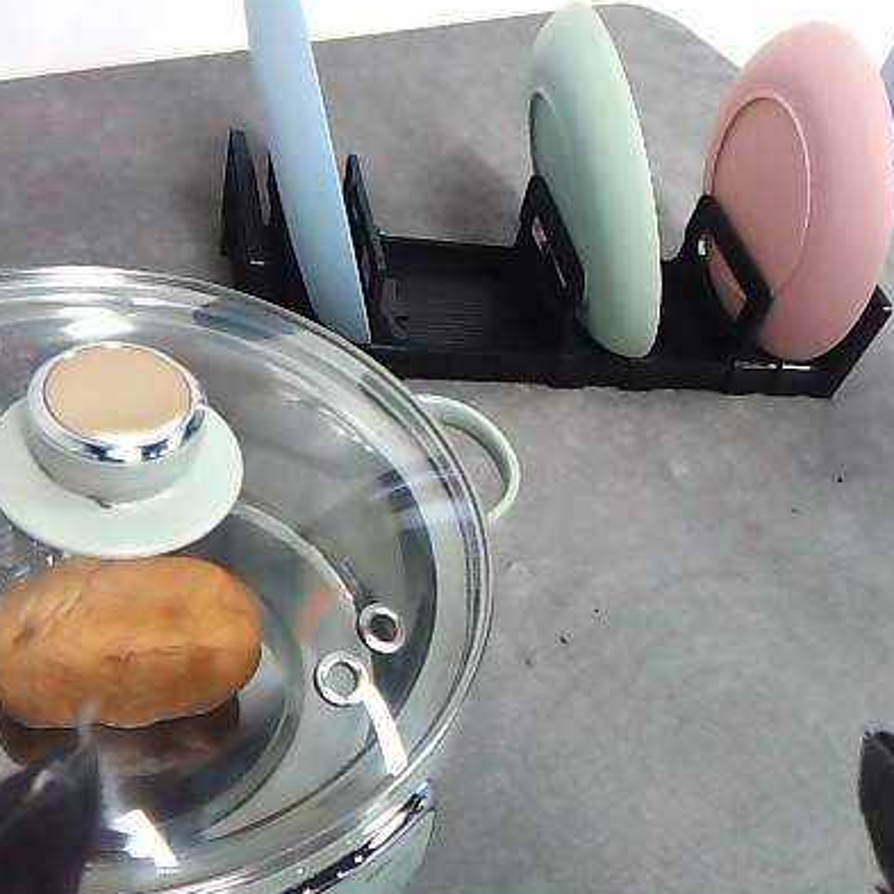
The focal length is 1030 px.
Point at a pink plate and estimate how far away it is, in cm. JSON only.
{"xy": [801, 187], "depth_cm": 59.7}
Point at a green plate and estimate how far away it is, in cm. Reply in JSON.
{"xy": [592, 176], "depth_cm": 54.1}
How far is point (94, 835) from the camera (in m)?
0.113
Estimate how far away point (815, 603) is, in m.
0.589
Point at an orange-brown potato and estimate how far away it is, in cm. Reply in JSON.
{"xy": [119, 638], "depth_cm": 35.0}
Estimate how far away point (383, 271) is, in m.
0.612
